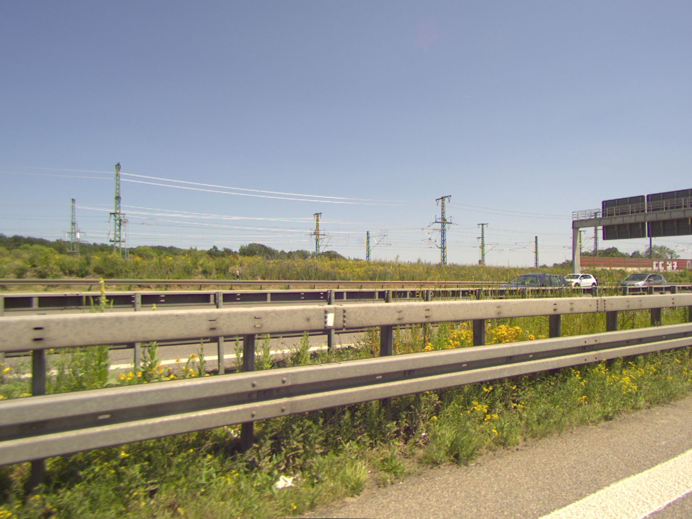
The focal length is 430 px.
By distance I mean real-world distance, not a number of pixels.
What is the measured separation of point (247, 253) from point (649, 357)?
30226mm

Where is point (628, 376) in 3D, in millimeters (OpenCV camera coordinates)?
(3152, 1253, 4876)

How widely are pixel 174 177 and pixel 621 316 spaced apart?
44015 millimetres

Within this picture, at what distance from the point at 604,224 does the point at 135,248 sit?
47.9m

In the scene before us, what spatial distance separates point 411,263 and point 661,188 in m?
26.3

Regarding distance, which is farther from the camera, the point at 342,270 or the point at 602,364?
the point at 342,270

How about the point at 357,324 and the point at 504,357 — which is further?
the point at 504,357

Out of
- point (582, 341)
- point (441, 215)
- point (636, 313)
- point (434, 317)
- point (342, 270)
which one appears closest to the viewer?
point (434, 317)

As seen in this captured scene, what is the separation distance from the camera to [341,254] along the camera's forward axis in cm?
3903

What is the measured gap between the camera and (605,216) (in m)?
47.5

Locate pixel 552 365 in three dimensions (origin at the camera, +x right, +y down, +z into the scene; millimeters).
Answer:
(2229, 1101, 4694)

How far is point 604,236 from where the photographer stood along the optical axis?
160 feet

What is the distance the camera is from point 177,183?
153 ft

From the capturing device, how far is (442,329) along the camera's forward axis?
603cm

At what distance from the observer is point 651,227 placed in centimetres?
4496

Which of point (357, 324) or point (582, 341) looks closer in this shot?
point (357, 324)

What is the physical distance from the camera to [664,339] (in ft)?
20.0

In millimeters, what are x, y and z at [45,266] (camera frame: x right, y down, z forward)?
(-18156, 402, 25026)

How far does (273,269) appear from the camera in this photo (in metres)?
32.0

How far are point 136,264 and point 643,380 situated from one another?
2894cm

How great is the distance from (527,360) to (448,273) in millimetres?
39697

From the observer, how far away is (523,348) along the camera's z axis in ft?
14.5

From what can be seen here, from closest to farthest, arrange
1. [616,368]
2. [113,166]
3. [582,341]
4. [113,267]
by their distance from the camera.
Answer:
[582,341] < [616,368] < [113,267] < [113,166]
